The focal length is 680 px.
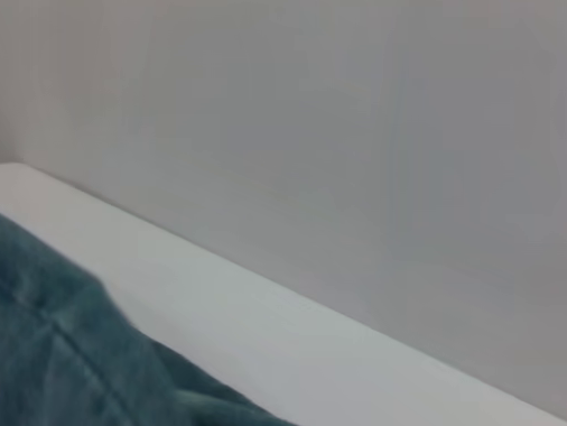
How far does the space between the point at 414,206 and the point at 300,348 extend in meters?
0.13

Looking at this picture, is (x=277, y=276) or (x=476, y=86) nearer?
(x=476, y=86)

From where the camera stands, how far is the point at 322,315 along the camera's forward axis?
1.760 ft

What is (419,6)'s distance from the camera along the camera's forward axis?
40.5 centimetres

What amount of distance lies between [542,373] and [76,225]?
0.46 m

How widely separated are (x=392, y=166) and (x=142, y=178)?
0.987 feet

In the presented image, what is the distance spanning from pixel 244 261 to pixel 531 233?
0.28m

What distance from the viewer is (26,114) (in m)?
0.81

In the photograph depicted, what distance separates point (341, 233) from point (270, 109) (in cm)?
11.0

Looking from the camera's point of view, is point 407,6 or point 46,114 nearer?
point 407,6

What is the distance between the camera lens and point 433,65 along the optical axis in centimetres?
41.1

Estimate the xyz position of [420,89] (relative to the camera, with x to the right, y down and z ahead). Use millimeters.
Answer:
(86, -78, 422)

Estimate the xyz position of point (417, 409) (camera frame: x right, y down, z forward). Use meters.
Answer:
(0.085, 0.125, 0.430)

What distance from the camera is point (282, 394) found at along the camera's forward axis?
44.3 cm

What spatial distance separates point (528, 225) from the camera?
398mm

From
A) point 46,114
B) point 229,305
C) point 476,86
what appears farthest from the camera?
point 46,114

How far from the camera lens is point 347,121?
0.47m

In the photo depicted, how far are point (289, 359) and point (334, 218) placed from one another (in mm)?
110

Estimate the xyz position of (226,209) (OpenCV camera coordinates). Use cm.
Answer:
(-5.0, -0.3, 59.6)

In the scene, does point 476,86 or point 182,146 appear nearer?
point 476,86

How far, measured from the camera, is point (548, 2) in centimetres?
35.1

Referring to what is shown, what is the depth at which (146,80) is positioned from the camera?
0.62 m

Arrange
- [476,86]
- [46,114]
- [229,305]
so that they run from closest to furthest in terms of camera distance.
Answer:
[476,86] → [229,305] → [46,114]
